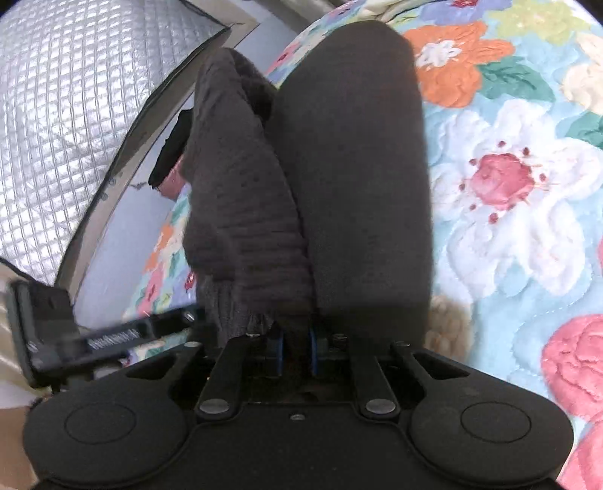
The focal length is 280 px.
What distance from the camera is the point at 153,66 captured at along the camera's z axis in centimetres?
79.0

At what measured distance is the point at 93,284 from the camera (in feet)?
3.072

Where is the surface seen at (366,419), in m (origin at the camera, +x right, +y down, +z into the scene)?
(0.015, 0.034, 0.052)

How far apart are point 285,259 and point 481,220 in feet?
0.360

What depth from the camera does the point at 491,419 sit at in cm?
4.4

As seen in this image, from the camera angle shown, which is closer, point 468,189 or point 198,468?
point 198,468

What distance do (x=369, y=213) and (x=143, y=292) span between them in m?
0.674

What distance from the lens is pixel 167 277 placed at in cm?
52.5

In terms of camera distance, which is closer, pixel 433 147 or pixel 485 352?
pixel 485 352

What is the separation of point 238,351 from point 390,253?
9.5 cm

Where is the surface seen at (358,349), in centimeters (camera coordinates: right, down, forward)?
(2.0, 2.8, 8.5)

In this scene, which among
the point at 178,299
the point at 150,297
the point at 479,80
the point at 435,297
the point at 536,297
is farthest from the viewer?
the point at 150,297

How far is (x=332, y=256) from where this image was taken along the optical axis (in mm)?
142

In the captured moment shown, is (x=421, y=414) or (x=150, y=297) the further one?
(x=150, y=297)

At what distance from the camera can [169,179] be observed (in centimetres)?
78.1

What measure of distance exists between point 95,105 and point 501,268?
48.50 inches

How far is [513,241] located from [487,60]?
179mm

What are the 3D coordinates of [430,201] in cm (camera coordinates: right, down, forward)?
(8.3, -3.7, 15.6)

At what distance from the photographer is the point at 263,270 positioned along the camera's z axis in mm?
124

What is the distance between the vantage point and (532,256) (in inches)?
3.99

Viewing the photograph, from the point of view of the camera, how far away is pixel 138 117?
83.5 cm

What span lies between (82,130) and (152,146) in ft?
1.041

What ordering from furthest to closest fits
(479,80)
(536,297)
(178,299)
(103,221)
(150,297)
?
1. (103,221)
2. (150,297)
3. (178,299)
4. (479,80)
5. (536,297)
